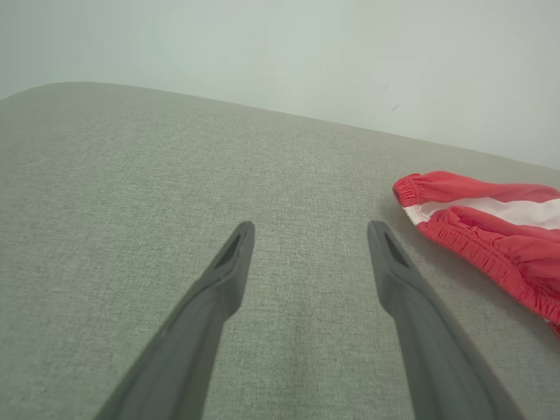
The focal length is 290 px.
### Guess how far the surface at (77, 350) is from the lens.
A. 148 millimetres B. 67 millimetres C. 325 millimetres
A.

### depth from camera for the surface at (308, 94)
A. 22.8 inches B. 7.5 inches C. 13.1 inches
A.

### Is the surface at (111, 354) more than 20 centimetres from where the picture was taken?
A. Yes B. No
B.

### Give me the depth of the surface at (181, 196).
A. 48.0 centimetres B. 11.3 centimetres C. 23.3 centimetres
C.

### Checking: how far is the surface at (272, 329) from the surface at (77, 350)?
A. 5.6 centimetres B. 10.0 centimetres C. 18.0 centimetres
B.

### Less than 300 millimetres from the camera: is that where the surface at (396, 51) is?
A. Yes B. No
B.

